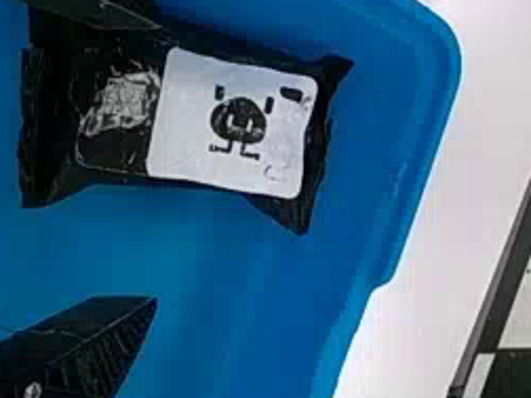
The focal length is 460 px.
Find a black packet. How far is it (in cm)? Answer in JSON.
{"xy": [93, 74], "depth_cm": 16.3}
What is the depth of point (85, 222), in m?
0.209
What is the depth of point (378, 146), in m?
0.209
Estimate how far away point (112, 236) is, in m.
0.216
